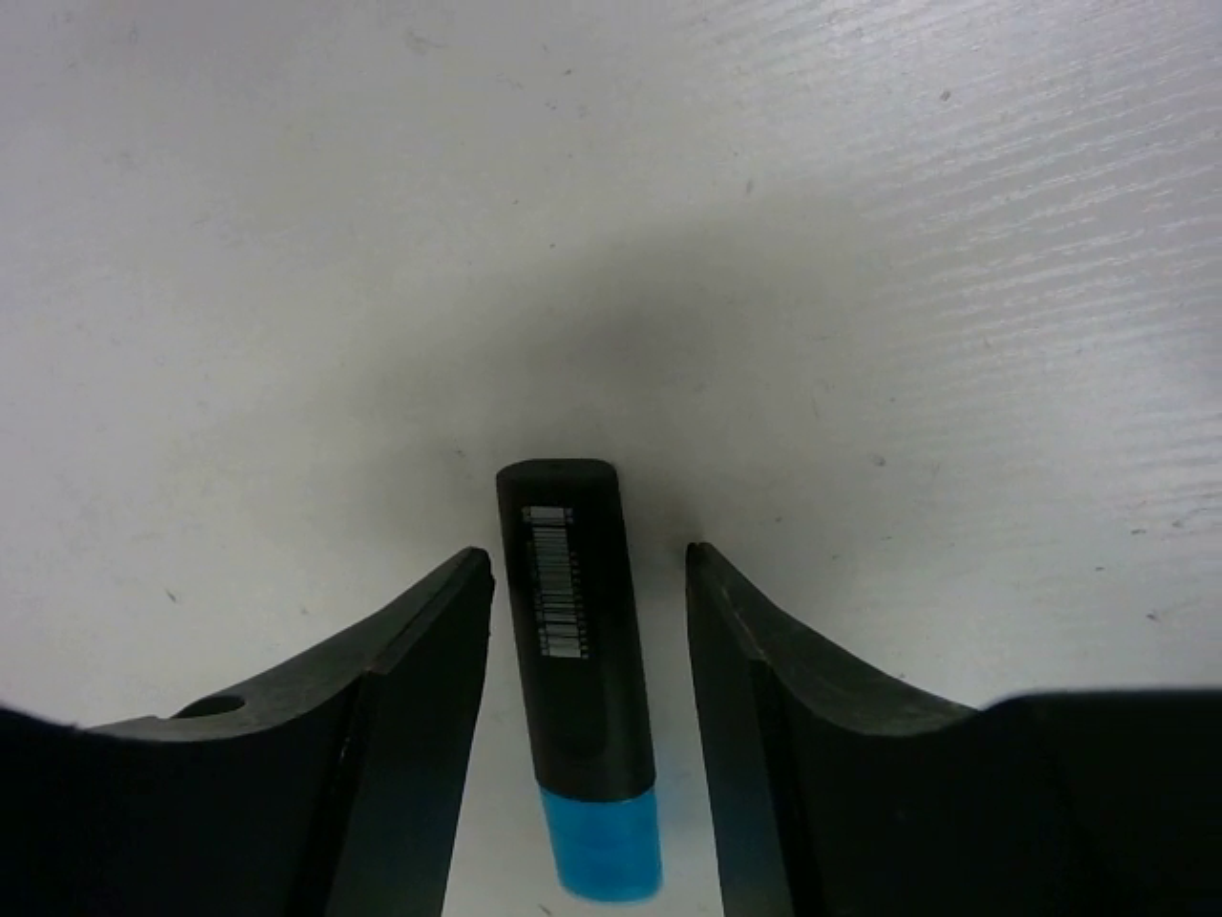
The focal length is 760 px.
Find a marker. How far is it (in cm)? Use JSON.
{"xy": [562, 514], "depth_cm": 13.5}
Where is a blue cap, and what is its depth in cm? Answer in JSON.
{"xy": [604, 841], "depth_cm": 15.5}
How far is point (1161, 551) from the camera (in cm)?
12.6
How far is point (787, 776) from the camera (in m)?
0.07
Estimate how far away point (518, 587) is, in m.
0.14
